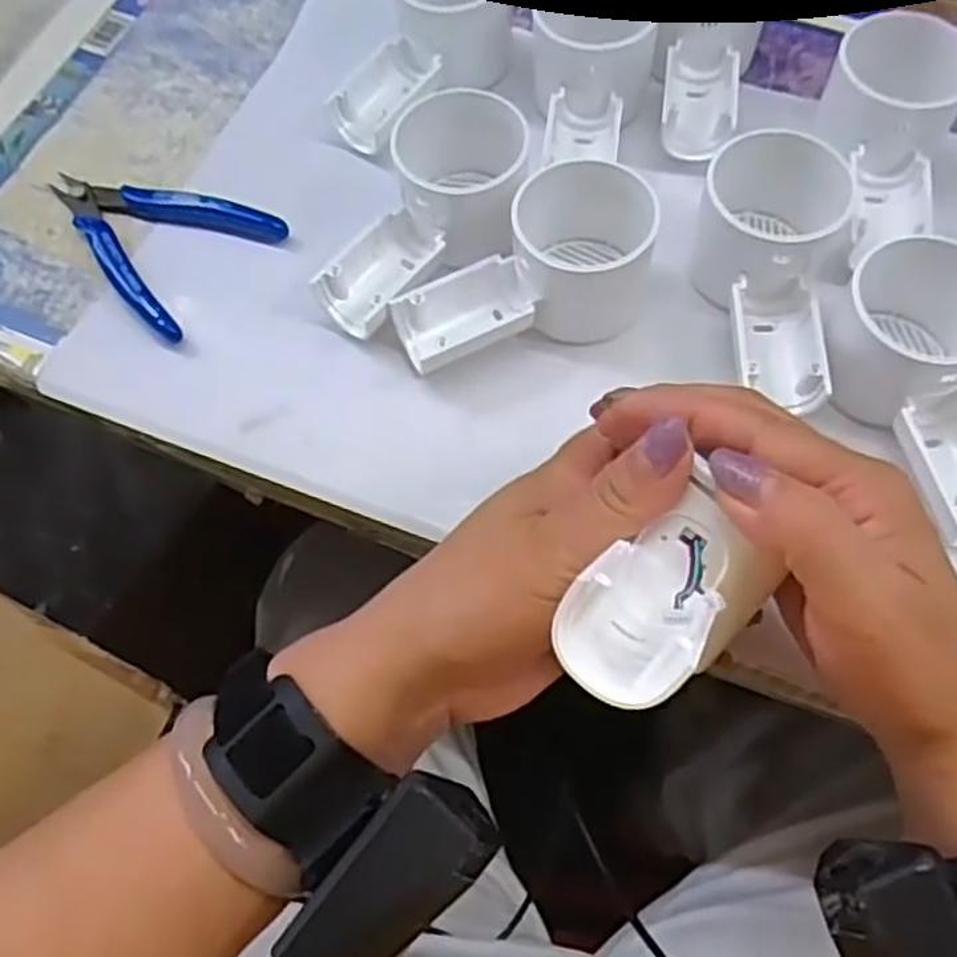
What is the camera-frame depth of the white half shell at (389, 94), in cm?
43.5
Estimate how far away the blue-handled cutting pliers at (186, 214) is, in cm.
41.6
